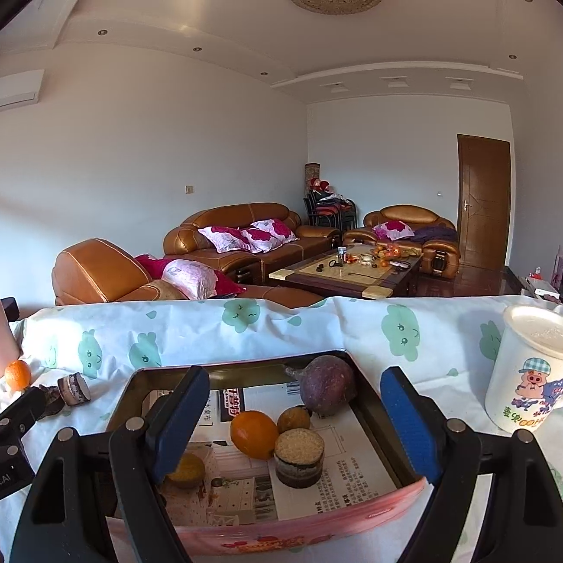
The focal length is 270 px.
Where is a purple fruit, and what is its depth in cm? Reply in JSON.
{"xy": [328, 385], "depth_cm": 19.9}
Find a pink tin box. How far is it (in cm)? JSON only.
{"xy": [290, 525], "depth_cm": 9.2}
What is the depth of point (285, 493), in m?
0.145
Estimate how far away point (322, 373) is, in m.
0.205
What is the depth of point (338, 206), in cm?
381.7
